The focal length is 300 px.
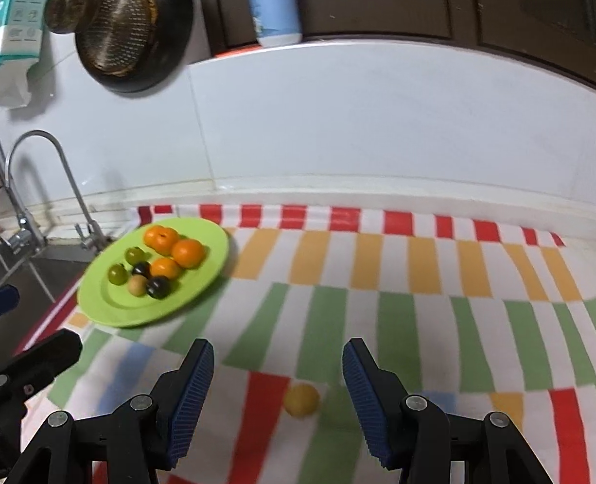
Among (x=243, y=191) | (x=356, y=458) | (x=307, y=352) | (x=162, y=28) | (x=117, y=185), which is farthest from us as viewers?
(x=117, y=185)

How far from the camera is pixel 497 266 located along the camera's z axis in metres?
0.312

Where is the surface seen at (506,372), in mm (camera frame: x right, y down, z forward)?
(188, 110, 199)

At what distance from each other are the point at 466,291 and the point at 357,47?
0.307 metres

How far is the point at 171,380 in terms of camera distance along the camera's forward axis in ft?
0.267

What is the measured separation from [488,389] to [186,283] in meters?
0.332

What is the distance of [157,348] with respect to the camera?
26.1 cm

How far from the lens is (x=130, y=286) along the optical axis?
312 mm

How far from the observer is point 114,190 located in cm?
50.1

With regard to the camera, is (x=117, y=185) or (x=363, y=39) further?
(x=117, y=185)

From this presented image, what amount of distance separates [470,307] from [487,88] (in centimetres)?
27.1

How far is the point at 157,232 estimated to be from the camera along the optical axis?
37.9 cm

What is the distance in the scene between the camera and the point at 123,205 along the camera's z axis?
498 millimetres

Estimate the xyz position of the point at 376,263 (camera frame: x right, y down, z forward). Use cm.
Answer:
(9.2, 2.4, 34.1)

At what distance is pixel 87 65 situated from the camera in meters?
0.316

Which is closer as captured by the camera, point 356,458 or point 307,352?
point 356,458

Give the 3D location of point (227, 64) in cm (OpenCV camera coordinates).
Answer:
(-8.8, -23.8, 34.1)

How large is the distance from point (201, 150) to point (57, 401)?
0.388 metres

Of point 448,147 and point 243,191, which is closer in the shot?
point 448,147

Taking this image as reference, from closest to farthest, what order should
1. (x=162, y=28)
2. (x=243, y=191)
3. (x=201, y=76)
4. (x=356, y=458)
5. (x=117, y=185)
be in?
(x=356, y=458), (x=162, y=28), (x=201, y=76), (x=243, y=191), (x=117, y=185)

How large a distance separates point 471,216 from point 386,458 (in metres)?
0.398

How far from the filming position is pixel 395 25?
324 millimetres

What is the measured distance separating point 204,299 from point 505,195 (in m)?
0.428
